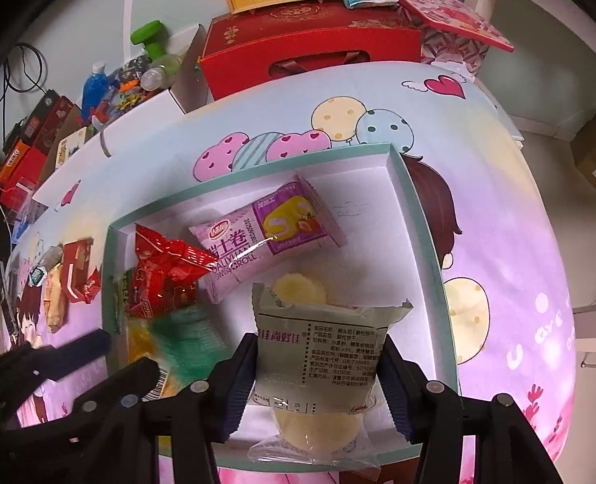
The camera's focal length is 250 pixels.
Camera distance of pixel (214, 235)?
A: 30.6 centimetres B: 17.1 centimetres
B
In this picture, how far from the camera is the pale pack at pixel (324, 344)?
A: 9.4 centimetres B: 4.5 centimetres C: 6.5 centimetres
A
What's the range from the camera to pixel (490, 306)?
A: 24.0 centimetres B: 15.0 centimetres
B
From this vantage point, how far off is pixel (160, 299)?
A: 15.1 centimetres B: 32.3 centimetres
A
